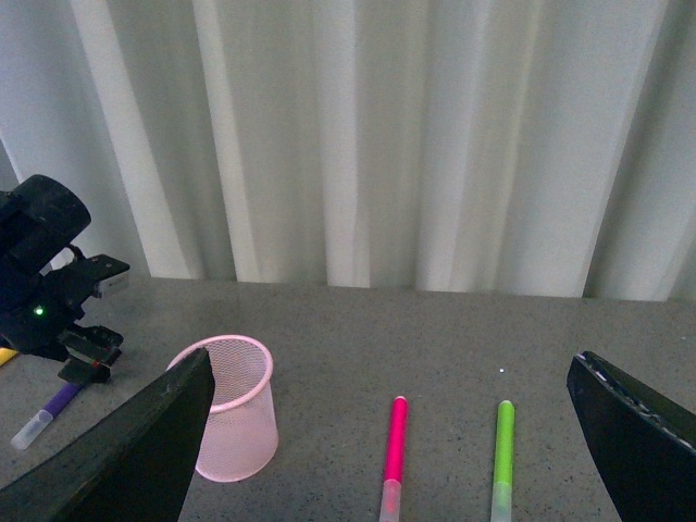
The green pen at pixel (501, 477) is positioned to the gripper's right.
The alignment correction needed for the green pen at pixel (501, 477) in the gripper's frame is 12.3 cm right and 27.2 cm down.
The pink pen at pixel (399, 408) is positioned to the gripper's right.
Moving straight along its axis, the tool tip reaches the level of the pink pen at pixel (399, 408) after 23.3 cm.
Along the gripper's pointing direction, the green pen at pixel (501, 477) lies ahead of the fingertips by 15.3 cm.
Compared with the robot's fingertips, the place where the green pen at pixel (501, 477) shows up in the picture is lower.
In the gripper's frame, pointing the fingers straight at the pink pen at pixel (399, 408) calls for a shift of 4.4 cm right and 27.6 cm down.
